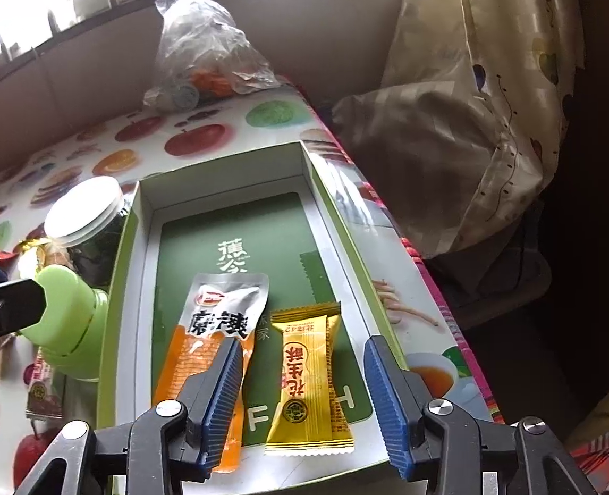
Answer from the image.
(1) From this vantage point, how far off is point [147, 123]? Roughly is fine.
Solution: Estimated at 18 inches.
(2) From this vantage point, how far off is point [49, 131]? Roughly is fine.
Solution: Estimated at 20 inches.
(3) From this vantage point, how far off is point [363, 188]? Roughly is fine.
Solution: Estimated at 11 inches.
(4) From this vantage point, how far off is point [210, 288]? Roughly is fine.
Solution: Estimated at 8 inches.
